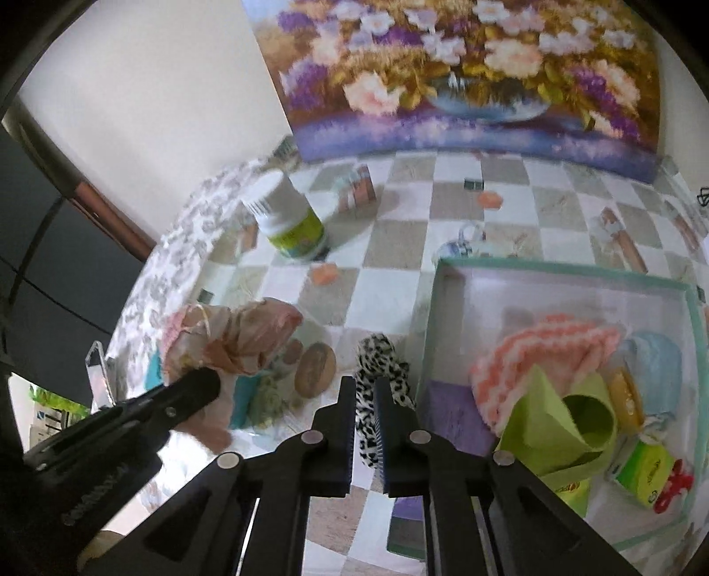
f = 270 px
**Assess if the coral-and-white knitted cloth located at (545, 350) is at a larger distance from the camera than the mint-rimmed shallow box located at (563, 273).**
No

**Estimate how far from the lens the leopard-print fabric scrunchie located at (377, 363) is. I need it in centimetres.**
Depth: 18.4 cm.

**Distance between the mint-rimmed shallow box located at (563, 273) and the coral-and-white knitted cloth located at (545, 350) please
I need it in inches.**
3.7 in or so.

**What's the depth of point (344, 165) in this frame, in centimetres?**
It's roughly 37.5 cm from the lens.

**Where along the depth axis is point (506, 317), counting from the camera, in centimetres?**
It's roughly 20.2 cm from the lens.

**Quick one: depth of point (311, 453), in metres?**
Approximately 0.074 m.

